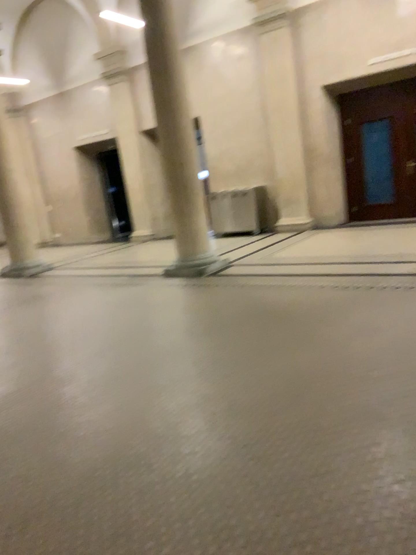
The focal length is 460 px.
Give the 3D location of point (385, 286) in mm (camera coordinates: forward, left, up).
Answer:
(4820, -1865, -154)

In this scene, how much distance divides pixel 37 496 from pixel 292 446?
1.26 meters

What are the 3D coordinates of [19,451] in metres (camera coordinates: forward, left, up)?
(2.65, 1.08, -1.03)

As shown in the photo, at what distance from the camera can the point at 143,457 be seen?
7.83ft

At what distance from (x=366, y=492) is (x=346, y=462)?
0.71 ft

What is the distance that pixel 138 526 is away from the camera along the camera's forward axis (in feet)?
6.21

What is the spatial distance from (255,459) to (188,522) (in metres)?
0.48

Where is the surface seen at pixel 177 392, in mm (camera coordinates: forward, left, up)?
(3082, 196, -807)

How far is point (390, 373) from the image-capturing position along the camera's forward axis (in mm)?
2932

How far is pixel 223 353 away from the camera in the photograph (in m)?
3.67

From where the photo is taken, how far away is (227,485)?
6.80ft

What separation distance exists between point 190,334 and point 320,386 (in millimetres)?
1643

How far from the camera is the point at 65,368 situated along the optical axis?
3820 mm

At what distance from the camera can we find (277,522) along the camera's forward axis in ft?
5.94

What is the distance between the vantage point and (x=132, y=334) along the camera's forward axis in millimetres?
4512

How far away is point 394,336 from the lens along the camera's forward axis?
3.52m

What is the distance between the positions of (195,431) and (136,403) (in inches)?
23.4

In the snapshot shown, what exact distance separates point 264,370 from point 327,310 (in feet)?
4.54
